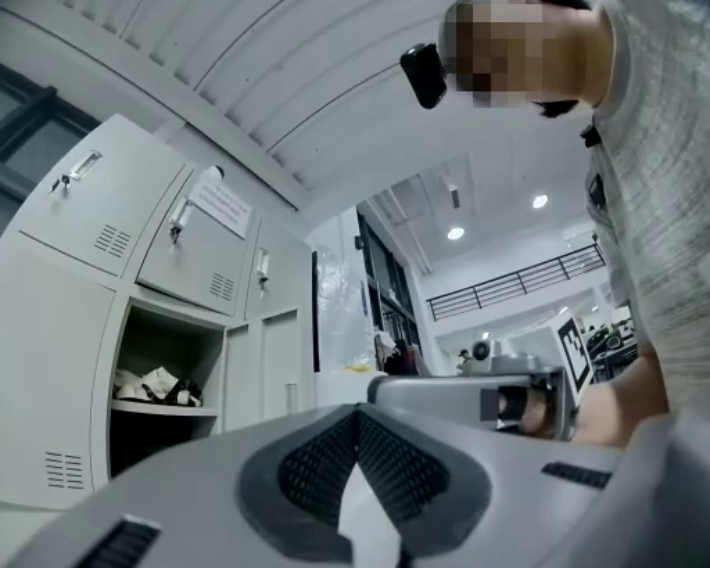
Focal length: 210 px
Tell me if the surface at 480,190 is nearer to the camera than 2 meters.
no
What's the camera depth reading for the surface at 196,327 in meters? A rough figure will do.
Roughly 0.5 meters.
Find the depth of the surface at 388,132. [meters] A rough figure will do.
1.4 meters.
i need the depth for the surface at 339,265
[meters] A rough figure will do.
The depth is 1.2 meters.
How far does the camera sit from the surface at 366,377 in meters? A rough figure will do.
Close to 0.8 meters.
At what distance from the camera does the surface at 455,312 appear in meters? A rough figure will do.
The surface at 455,312 sits about 5.1 meters away.
